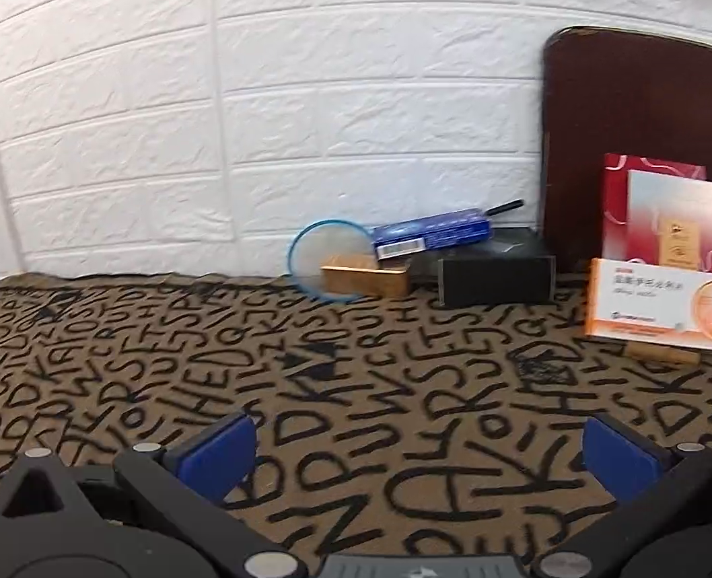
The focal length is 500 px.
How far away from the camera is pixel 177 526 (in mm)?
70

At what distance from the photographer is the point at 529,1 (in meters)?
0.341

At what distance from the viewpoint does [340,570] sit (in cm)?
5.9

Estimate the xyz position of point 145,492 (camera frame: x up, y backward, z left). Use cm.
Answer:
(-3.6, -8.0, 3.9)

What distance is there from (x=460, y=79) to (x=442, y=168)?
7.5 centimetres

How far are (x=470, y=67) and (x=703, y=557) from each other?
1.246ft

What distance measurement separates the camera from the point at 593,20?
34.4cm

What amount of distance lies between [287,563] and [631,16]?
460mm

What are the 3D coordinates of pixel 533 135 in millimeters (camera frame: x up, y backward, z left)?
(131, -388, -146)

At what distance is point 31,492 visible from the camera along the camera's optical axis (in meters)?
0.079

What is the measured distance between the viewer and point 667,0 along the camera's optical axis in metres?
0.319

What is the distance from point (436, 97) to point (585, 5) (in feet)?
0.519

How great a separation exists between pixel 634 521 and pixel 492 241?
0.353 meters

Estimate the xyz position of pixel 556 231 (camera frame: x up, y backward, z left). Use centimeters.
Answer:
(5.2, -41.0, -17.4)

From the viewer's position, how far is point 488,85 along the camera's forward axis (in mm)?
368

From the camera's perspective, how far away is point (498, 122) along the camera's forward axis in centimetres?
38.1

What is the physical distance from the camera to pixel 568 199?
15.76 inches
